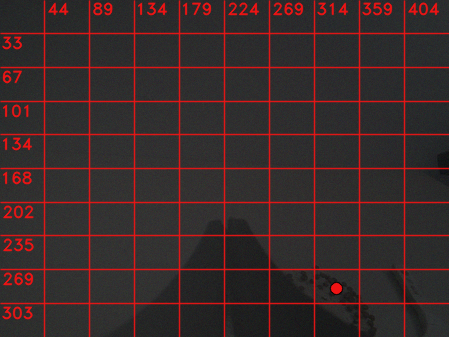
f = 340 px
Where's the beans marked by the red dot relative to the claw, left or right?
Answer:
right
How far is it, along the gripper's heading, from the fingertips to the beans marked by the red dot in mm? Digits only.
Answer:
281
